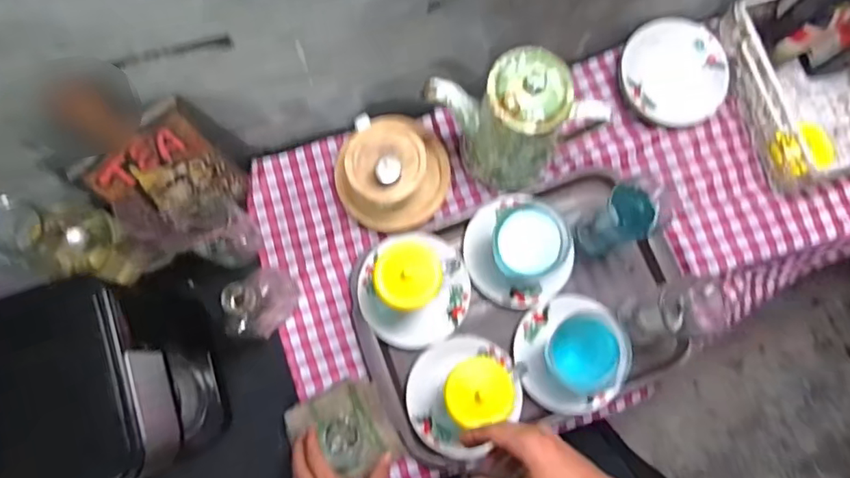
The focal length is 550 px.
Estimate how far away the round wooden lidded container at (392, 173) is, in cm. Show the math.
Opposite edges: (392, 114), (392, 233)
Actual span ≈ 15.4 cm
Span in pixels = 233 - 114 = 119 px
Distance from the camera = focal length · actual span / span in pixels = 550 · 15.4 / 119 = 71.2 cm
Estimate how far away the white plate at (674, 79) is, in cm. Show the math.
Opposite edges: (677, 17), (677, 128)
Actual span ≈ 15.3 cm
Span in pixels = 128 - 17 = 111 px
Distance from the camera = focal length · actual span / span in pixels = 550 · 15.3 / 111 = 75.8 cm
